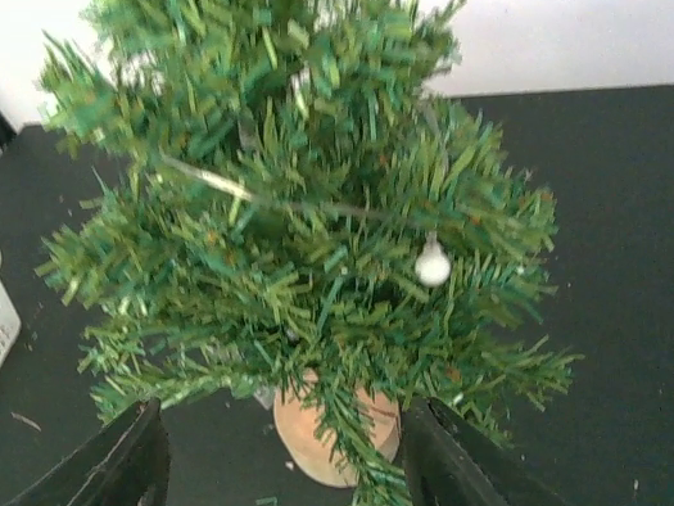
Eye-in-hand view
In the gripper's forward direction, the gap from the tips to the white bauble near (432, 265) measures 12.9 cm.
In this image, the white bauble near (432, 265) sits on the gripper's right.
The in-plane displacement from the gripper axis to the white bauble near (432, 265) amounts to 6.6 cm right and 3.3 cm down.
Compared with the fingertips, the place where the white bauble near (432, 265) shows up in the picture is higher.
